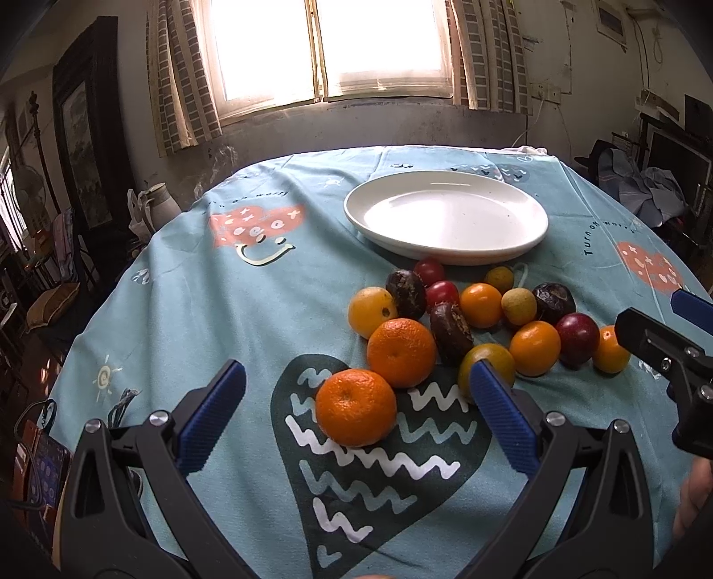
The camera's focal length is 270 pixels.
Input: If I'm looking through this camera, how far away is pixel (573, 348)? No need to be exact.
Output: 145 millimetres
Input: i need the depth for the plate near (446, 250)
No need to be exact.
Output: 222 millimetres
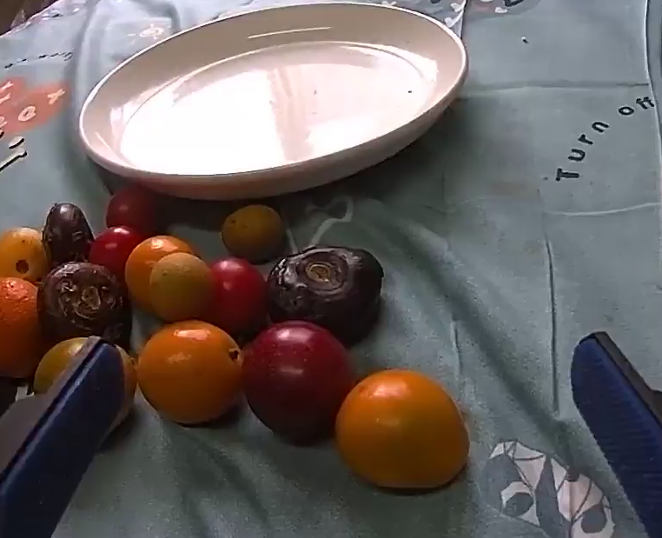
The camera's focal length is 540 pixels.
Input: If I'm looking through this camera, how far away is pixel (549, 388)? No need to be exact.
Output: 174 millimetres
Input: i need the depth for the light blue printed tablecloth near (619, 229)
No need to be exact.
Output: 219 millimetres
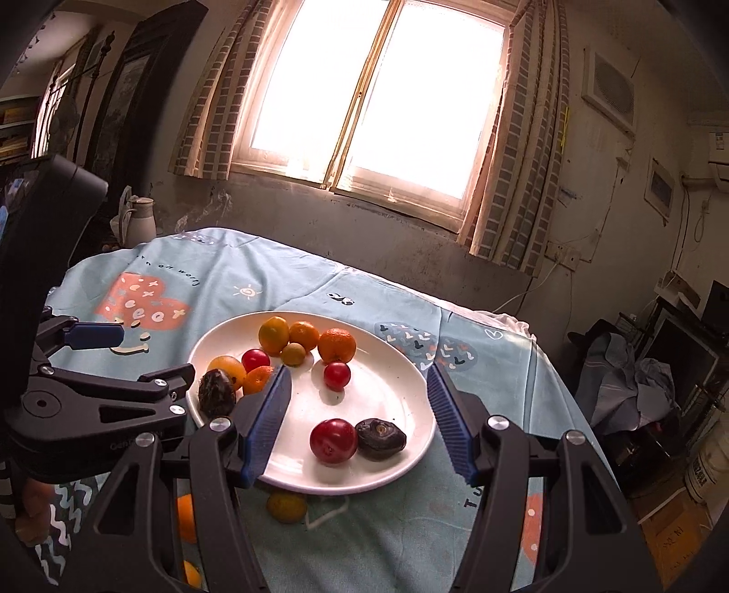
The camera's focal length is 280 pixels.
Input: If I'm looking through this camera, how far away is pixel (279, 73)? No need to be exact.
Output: 964 millimetres
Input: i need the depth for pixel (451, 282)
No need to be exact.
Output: 1101 millimetres
